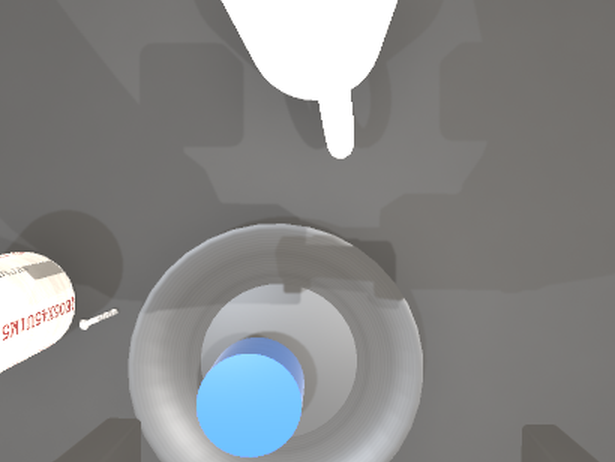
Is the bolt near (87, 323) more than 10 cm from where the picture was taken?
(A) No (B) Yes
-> (B) Yes
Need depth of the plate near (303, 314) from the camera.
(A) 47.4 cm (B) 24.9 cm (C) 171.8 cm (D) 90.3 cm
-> (B) 24.9 cm
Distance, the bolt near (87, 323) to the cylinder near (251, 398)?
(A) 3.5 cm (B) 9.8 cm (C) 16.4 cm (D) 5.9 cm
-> (B) 9.8 cm
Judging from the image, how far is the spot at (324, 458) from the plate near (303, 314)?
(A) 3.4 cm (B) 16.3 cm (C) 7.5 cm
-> (C) 7.5 cm
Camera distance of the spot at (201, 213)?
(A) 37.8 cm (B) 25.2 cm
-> (B) 25.2 cm
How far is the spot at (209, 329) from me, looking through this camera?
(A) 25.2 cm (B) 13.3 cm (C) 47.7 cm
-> (A) 25.2 cm
